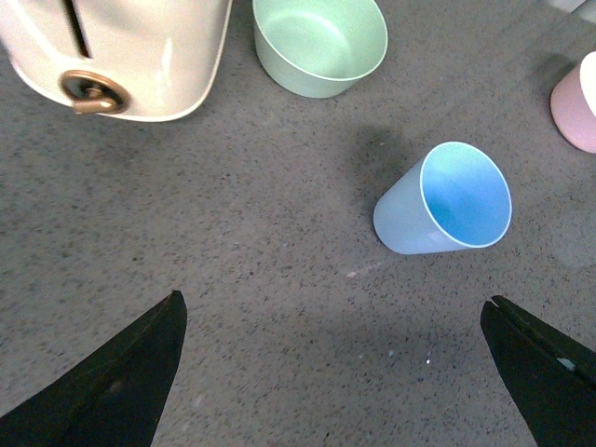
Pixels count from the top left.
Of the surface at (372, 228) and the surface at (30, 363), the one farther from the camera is the surface at (372, 228).
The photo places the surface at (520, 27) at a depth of 48.2 centimetres.
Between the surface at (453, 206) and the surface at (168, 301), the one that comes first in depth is the surface at (168, 301).
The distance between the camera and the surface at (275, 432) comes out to 24.7 centimetres.
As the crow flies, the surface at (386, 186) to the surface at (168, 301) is 27.4 centimetres.
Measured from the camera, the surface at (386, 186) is 33.7 centimetres away.
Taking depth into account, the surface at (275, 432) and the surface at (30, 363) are 15.6 centimetres apart.
